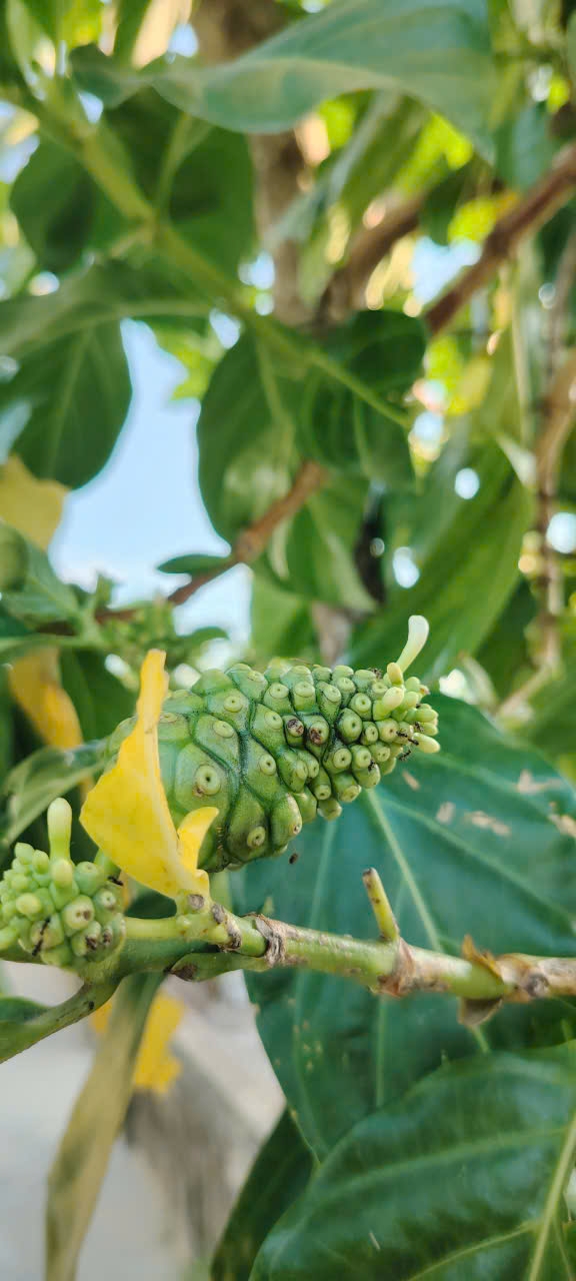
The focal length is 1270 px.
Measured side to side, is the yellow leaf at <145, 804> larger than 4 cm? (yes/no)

no

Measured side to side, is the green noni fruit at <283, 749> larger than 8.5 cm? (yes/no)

no

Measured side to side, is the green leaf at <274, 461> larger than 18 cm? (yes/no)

no

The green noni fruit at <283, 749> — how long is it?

6.6 cm

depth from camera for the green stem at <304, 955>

25.6 cm

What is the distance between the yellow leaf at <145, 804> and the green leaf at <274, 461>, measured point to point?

31.9 cm

